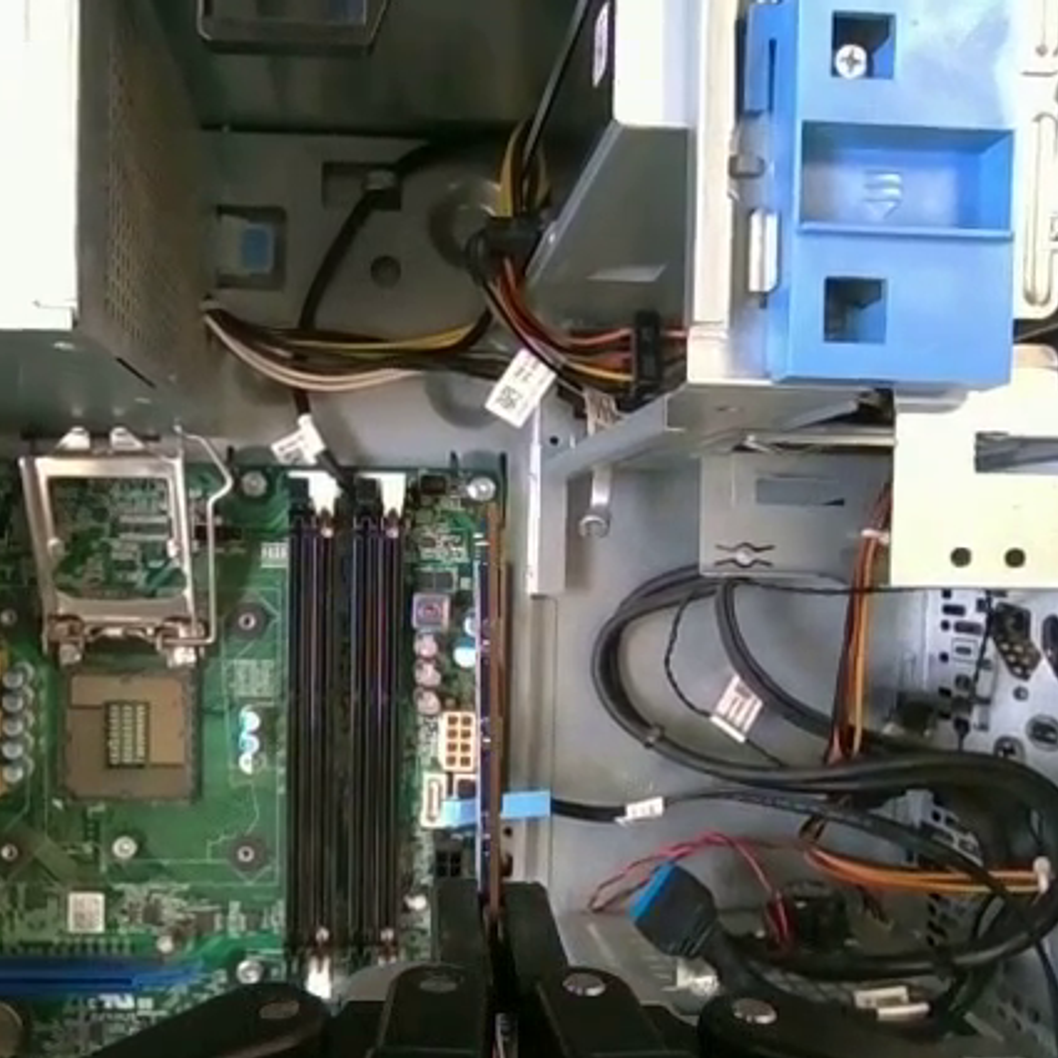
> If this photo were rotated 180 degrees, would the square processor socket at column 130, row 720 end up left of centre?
no
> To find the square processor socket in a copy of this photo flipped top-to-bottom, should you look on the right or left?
left
